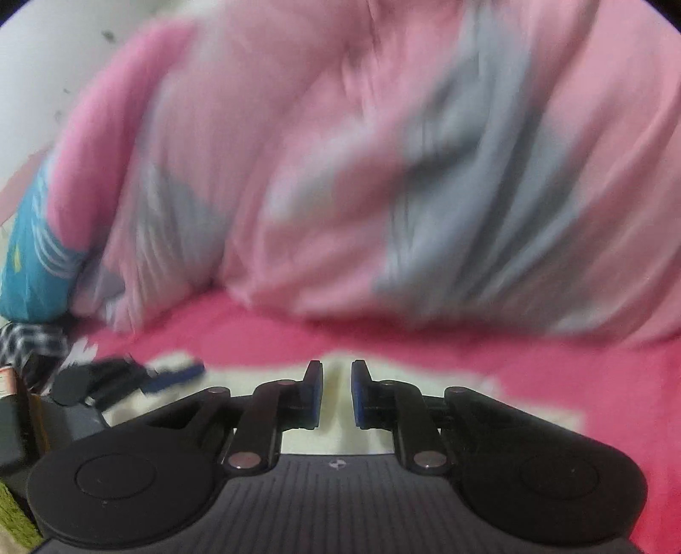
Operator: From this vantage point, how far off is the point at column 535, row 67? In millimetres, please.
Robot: About 80 millimetres from the camera.
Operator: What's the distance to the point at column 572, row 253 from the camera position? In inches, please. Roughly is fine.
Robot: About 4 inches.
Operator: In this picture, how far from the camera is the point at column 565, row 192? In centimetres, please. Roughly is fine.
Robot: About 9 centimetres.
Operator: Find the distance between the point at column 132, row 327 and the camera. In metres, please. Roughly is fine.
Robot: Roughly 0.33 metres from the viewpoint.
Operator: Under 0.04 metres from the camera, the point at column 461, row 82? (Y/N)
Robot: N
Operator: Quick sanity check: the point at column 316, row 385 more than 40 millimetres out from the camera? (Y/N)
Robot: Y
